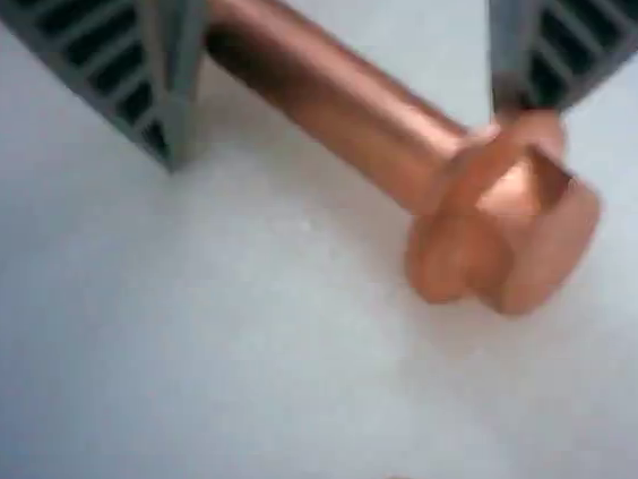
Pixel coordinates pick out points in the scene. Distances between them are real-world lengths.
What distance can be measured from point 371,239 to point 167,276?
6.5 centimetres

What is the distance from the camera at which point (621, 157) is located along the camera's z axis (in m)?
0.102

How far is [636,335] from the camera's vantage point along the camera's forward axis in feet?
0.371

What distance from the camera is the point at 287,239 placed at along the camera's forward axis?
0.129 meters

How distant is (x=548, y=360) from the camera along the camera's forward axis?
0.405 feet

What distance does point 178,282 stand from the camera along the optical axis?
0.490 feet

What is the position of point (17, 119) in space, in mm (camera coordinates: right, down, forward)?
(-81, -32, 137)

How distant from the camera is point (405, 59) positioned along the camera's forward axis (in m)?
0.120

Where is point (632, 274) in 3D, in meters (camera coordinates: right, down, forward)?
(0.064, 0.007, 0.106)

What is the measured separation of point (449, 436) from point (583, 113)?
0.089 meters

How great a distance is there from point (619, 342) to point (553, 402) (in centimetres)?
2.4

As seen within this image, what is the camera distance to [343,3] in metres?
0.121

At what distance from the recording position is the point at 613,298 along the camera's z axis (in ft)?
0.361

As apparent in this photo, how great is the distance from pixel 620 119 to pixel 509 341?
0.054m
